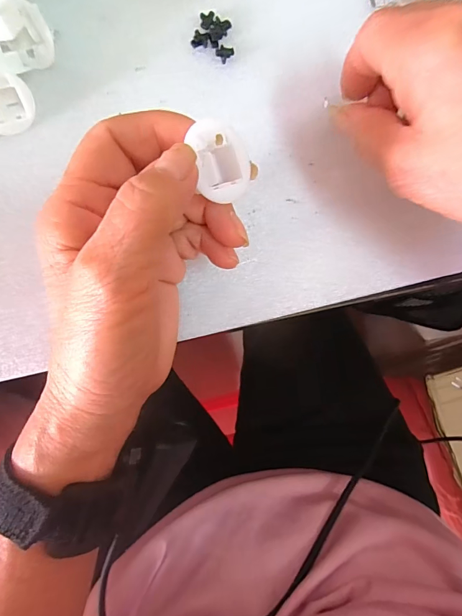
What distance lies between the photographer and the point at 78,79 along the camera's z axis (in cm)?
22.6

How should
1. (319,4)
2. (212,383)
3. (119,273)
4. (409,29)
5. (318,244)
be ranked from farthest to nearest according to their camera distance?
(212,383), (319,4), (318,244), (409,29), (119,273)

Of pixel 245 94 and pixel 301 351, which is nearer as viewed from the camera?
pixel 245 94

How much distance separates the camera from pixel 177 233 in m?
0.186

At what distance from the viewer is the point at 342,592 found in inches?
9.13

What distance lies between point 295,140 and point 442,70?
3.64 inches

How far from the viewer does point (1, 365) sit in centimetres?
19.2

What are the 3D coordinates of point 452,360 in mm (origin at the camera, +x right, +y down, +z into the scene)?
(379, 92, 670)

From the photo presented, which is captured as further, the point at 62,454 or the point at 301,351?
the point at 301,351

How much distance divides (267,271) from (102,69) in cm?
15.5

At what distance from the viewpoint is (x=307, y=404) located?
44.7 cm

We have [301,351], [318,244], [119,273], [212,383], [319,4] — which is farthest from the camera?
[212,383]

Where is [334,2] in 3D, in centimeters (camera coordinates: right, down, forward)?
(6.2, -18.3, 24.0)

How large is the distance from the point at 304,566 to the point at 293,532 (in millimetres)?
21

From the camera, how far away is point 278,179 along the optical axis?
0.220 meters

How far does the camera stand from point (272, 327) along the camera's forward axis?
1.528 feet

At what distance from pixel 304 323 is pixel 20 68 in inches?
14.02

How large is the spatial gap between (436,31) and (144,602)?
34.2 centimetres

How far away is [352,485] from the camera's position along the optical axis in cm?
28.8

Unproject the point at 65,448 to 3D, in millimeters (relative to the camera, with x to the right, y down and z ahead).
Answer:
(-67, 57, 148)

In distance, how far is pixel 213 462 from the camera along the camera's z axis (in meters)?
0.431

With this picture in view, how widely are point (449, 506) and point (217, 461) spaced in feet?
1.031

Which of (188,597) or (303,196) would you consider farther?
(188,597)
